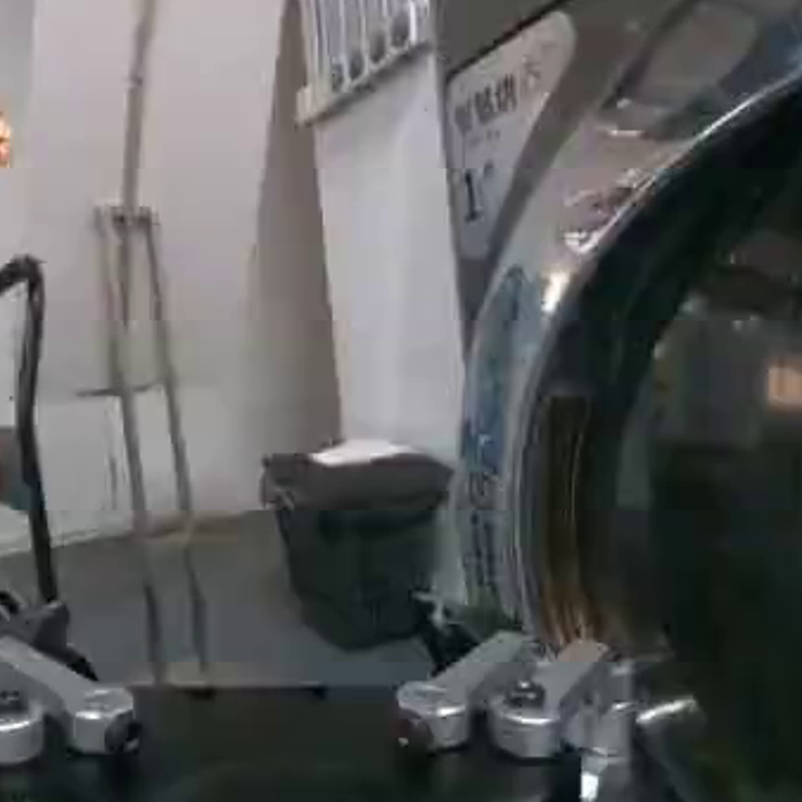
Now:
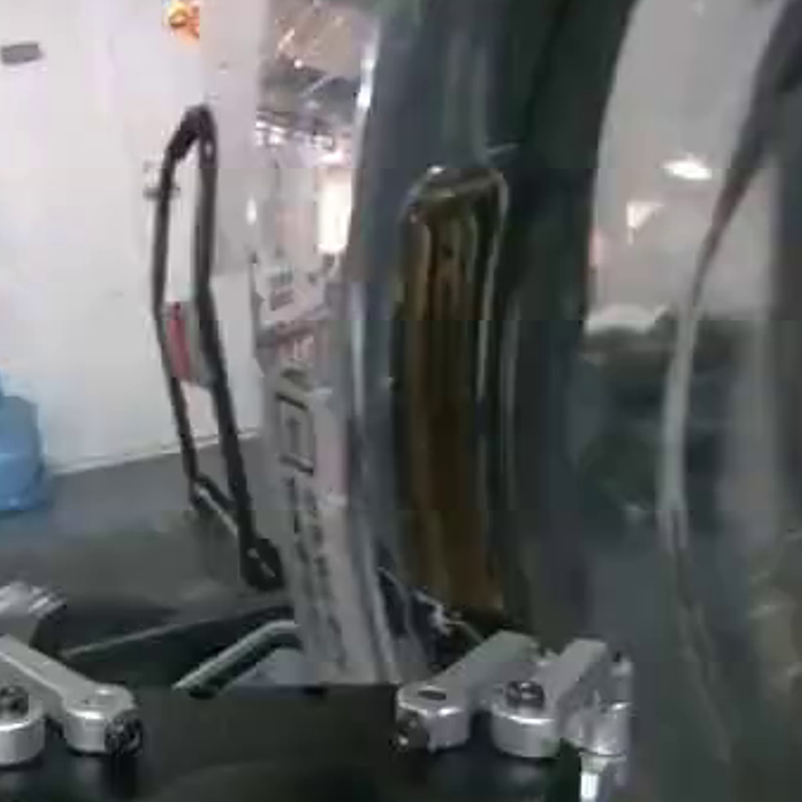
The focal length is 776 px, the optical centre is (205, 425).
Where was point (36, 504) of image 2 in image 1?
out of view
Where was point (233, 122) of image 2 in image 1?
[52, 267]
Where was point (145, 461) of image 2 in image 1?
out of view
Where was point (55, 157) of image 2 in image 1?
out of view
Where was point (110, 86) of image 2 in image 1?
out of view
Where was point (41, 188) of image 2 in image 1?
out of view
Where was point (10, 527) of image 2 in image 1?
out of view
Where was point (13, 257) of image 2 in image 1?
out of view
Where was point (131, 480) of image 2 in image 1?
out of view
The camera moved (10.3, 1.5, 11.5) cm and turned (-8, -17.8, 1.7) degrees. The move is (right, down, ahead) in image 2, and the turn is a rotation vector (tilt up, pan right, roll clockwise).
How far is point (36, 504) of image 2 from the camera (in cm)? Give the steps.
In image 1: out of view, so can't triangulate
Depth ≈ 258.9 cm
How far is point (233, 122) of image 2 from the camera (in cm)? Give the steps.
In image 1: (52, 267)
Lens distortion: small
With the camera's turn undone = (52, 267) rotated by (8, 17.8, -1.7) degrees = (288, 153)
Disparity in x = 288 - 233 = 55 px
Pixels from centre = 288 - 205 = 83 px
Depth = (focal length · move right - pixels from centre · move ahead) / disparity = (776 · 10.3 - 83 · 11.5) / 55 = (7992.8 - 954.5) / 55 = 7038.3 / 55 = 128.0 cm
